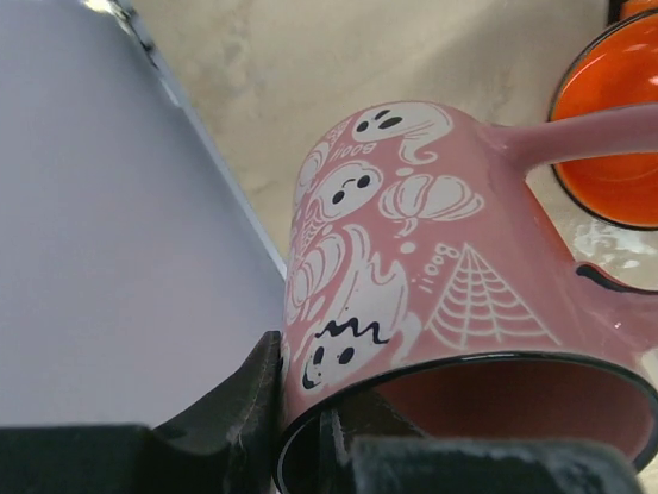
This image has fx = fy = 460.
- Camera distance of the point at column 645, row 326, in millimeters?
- 90 millimeters, roughly.
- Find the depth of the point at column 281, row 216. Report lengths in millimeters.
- The depth is 365 millimeters.
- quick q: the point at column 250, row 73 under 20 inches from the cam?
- Yes
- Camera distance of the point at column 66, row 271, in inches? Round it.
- Close to 11 inches.
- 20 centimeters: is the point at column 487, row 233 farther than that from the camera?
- No
